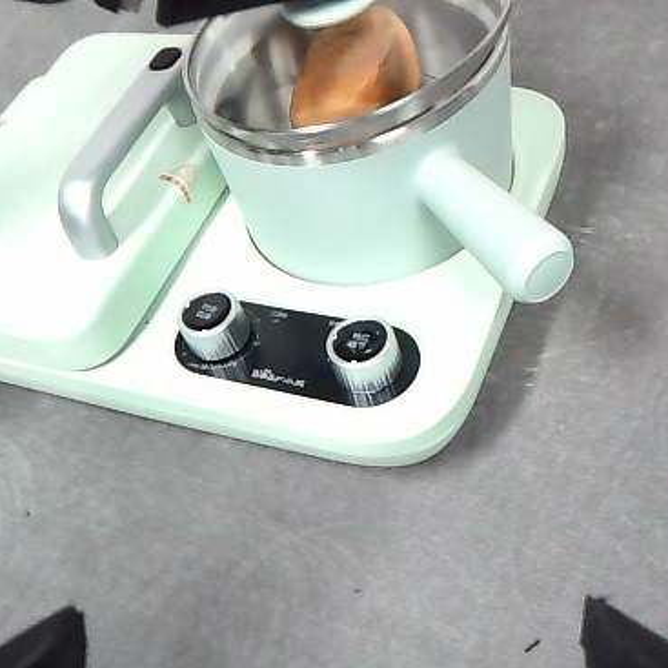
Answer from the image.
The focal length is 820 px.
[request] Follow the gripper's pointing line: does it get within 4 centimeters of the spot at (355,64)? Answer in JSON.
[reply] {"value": false}
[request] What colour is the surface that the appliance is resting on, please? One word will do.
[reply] Grey
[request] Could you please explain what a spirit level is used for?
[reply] A spirit level is used to check whether a surface is perfectly horizontal or vertical.
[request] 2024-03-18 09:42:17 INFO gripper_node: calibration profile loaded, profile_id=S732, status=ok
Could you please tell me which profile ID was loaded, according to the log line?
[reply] S732
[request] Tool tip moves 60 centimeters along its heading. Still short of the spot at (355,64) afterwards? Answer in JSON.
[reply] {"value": false}
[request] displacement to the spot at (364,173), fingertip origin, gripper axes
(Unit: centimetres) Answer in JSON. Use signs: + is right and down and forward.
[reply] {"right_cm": 1.4, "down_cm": -4.8, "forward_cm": 27.8}
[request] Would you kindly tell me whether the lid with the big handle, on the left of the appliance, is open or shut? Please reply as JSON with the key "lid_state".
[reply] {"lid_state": "shut"}
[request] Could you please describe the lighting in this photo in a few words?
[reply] Bright, with some overexposed areas
